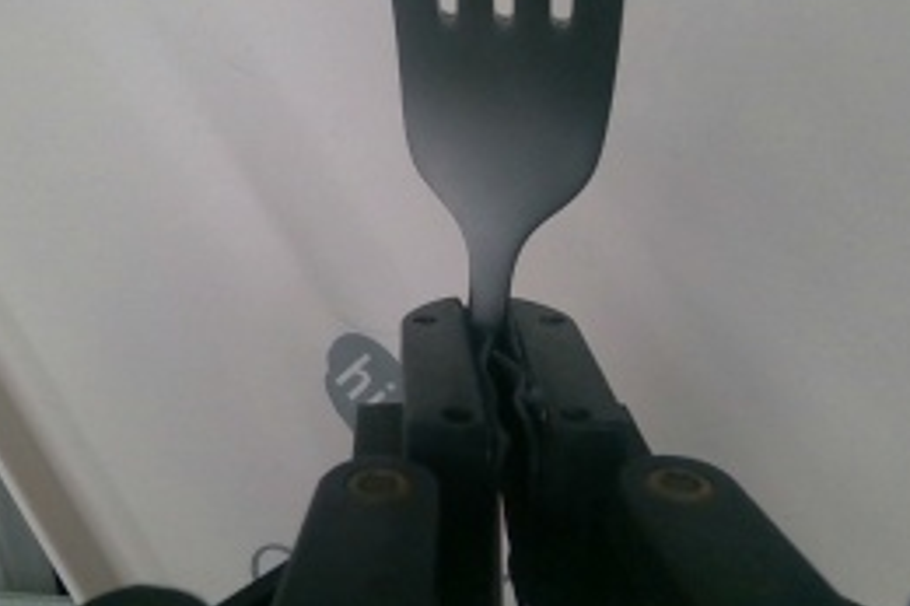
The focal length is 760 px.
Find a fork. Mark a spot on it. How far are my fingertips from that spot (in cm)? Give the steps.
Where the fingertips would meet: at (475, 359), depth ≈ 11.2 cm
Fork: at (505, 78), depth ≈ 9.7 cm
Ahead = object depth - fingertip depth = 9.7 - 11.2 = -1.5 cm
Right of the fingertips ≈ 0.3 cm
Down from the fingertips ≈ -3.7 cm
Straight-line distance = sqrt(ahead^2 + right^2 + down^2) = sqrt((-1.5)^2 + 0.3^2 + (-3.7)^2) = 4.0 cm
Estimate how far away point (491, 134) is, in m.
0.10
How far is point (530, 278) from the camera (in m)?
0.17
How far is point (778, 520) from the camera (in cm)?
16.5
